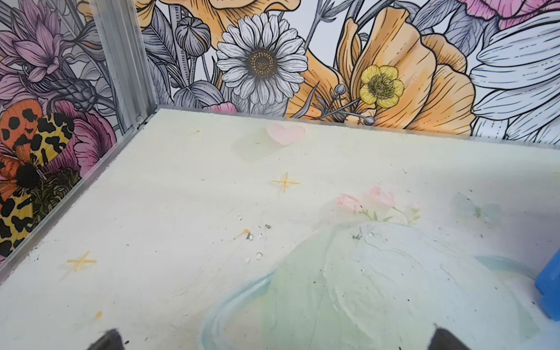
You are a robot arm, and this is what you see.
true distance point (x=514, y=167) to point (x=86, y=27) (inches) = 21.1
more remote of point (x=118, y=136) and point (x=86, y=27) = point (x=118, y=136)
nearest pick (point (x=309, y=105), point (x=514, y=167)) = point (x=514, y=167)
spatial distance point (x=118, y=136) to point (x=414, y=207) (inches) = 16.4
